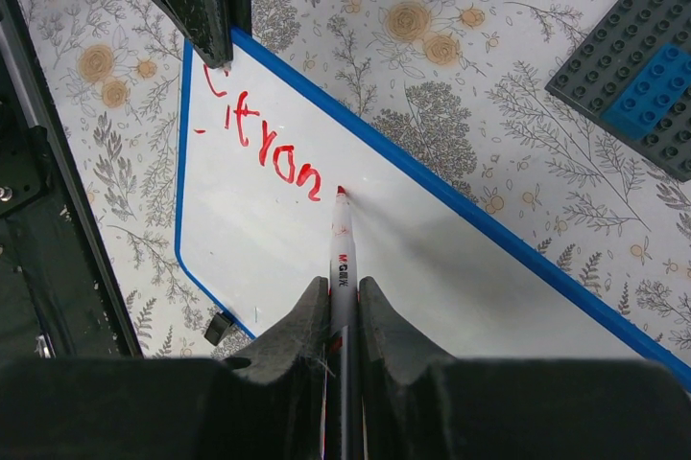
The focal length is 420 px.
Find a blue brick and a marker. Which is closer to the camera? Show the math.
Blue brick: pixel (672, 69), depth ≈ 29.9 cm
Marker: pixel (344, 398), depth ≈ 10.4 cm
Comparison: 10.4 < 29.9
Closer to the camera: marker
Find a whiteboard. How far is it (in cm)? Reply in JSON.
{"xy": [485, 296], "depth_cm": 16.5}
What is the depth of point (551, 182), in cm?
32.8
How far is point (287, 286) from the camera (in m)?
0.26
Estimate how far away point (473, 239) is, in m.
0.16
